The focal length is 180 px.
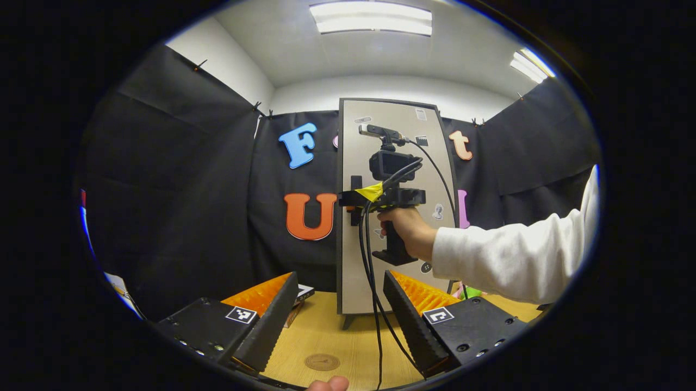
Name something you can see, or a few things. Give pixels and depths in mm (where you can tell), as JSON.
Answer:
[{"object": "wooden table", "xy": [321, 336]}, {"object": "tall beige cabinet door", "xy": [428, 184], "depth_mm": 483}, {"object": "round brown coaster", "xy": [322, 362]}, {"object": "small dark box", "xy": [300, 293]}, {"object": "white sleeve", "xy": [505, 260]}]

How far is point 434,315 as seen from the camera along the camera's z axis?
0.213ft

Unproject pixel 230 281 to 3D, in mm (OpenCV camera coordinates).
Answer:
(-654, 539, 701)

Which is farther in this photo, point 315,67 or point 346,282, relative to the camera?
point 315,67

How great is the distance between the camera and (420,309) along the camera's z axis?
80mm

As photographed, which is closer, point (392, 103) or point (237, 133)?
point (392, 103)

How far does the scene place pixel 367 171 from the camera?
497 mm

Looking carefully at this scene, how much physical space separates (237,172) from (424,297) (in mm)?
1068

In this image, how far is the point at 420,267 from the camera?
451mm

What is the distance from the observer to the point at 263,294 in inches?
3.84

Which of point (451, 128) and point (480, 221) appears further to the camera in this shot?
point (451, 128)

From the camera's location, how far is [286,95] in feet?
5.423

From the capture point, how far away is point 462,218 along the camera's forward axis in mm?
921

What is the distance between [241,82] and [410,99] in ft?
5.828

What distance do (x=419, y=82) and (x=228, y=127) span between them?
1.983 metres

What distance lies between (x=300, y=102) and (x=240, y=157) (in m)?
1.160

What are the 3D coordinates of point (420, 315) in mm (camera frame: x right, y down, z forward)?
(44, 82, 74)

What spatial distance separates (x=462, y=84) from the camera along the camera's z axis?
54.81 inches
